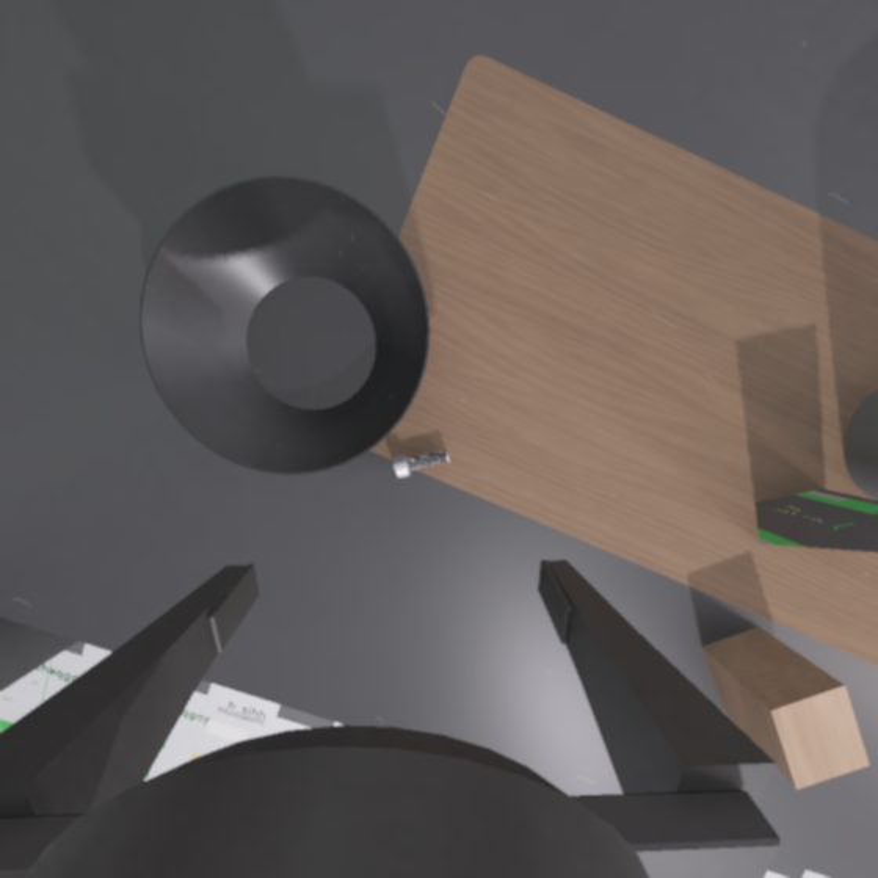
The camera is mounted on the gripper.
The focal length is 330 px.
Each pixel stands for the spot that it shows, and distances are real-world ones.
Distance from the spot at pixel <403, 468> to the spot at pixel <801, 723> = 23.2 cm
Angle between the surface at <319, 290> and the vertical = 90 degrees
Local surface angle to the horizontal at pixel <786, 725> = 1 degree
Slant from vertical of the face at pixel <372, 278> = 45 degrees
